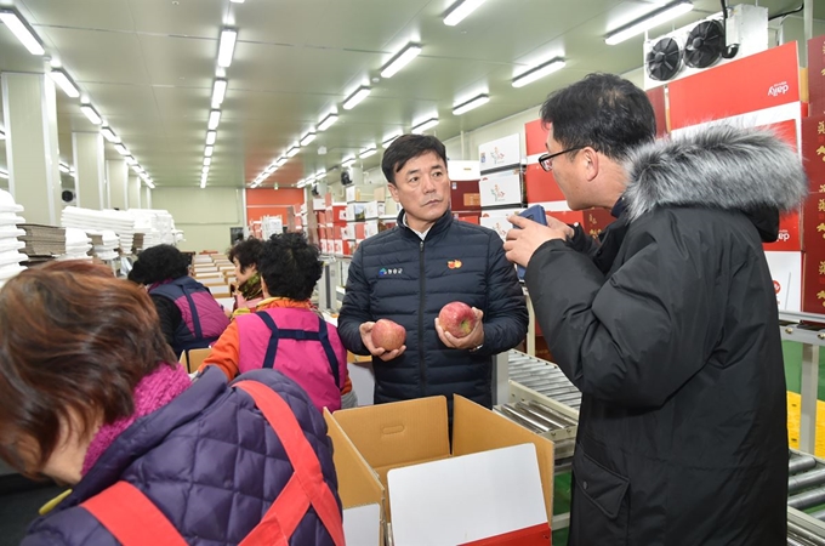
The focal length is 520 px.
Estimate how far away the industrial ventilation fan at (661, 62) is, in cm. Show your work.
Edges: (665, 37), (665, 81)
Physical span ≈ 28.1 cm
Span in the image = 81 - 37 = 44 px
Depth = focal length * physical span / span in the image = 520 * 28.1 / 44 = 332.1 cm
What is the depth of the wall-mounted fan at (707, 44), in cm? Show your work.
Edges: (705, 20), (705, 68)
Physical span ≈ 27.8 cm
Span in the image = 68 - 20 = 48 px
Depth = focal length * physical span / span in the image = 520 * 27.8 / 48 = 301.2 cm
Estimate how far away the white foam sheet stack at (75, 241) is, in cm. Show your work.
Edges: (77, 228), (77, 258)
Physical span ≈ 17.9 cm
Span in the image = 258 - 228 = 30 px
Depth = focal length * physical span / span in the image = 520 * 17.9 / 30 = 310.3 cm
